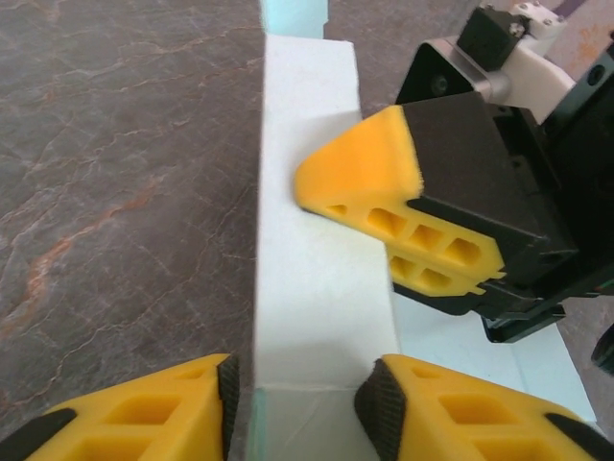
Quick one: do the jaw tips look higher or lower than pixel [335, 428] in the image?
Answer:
The jaw tips are higher in the image.
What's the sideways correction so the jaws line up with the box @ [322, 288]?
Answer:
The left-right offset of the box @ [322, 288] with respect to the end effector is 0.4 cm to the right.
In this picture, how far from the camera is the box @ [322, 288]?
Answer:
Measured from the camera, the box @ [322, 288] is 10.4 cm away.
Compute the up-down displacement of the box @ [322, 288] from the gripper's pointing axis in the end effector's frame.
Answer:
Measured in the wrist cam image, the box @ [322, 288]'s vertical distance from the end effector's aim line is 1.3 cm up.
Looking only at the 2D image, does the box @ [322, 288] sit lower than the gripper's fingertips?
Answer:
No.
